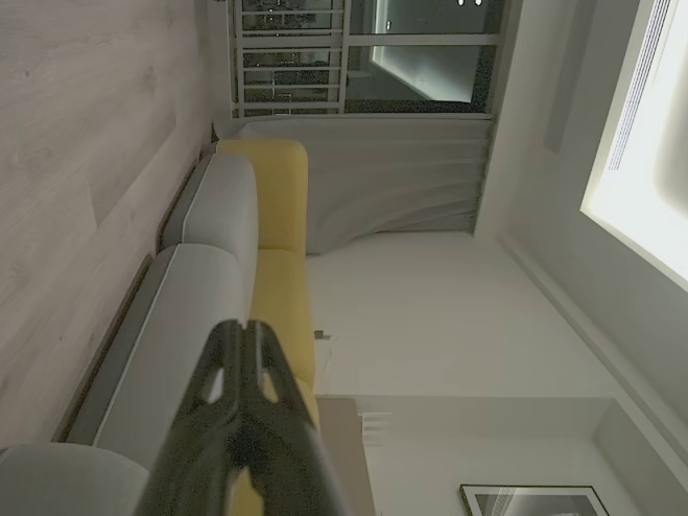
<question>Less than 10ft between the lens and the surface at <446, 130>?</question>
<answer>no</answer>
<question>How do the surface at <686, 237> and the surface at <528, 245> compare, which is closer to the camera?</question>
<answer>the surface at <686, 237></answer>
<question>Determine whether the surface at <307, 114> is positioned farther from the camera than the surface at <683, 454>.</question>
<answer>yes</answer>
<question>Determine the distance from the surface at <446, 130> to the surface at <528, 245>.</question>
<answer>approx. 3.6ft</answer>
<question>Under 20ft from the camera, the surface at <641, 366>?</question>
<answer>yes</answer>
<question>Give me the depth of the surface at <160, 406>.</question>
<answer>approx. 3.6ft</answer>
<question>What distance separates the surface at <307, 114> from the surface at <641, 366>?</question>
<answer>approx. 8.8ft</answer>
